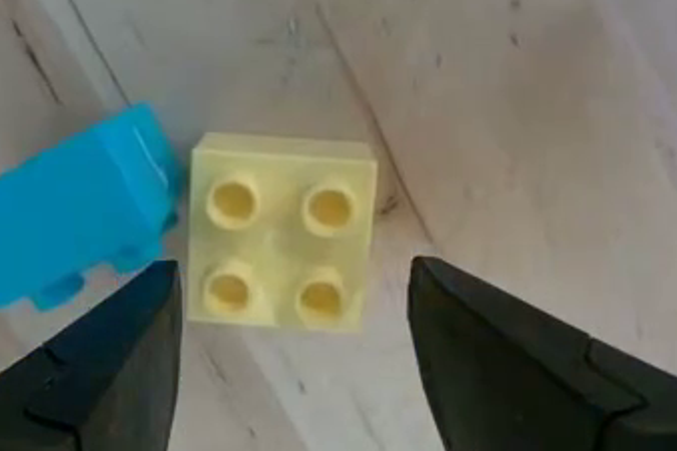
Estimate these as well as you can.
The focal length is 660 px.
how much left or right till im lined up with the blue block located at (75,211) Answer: Left: 38 mm
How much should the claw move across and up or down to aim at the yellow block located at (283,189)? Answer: Left: 5 mm; up: 16 mm
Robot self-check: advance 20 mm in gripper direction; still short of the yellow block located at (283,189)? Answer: No
